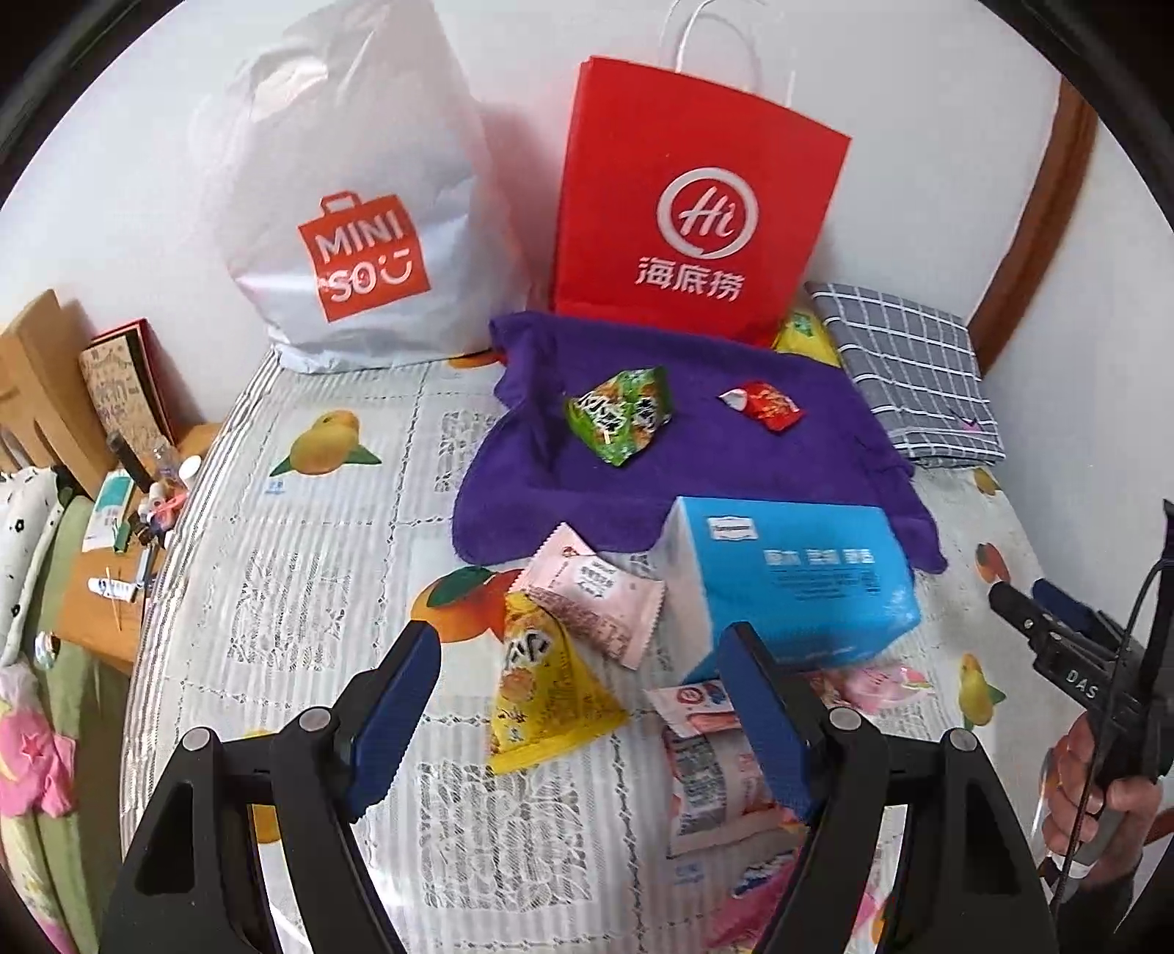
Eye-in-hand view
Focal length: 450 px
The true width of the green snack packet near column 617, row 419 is 70mm.
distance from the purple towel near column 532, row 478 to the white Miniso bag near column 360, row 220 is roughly 226mm
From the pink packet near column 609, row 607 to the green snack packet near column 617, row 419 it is 132mm.
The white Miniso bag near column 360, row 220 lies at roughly 243mm from the camera.
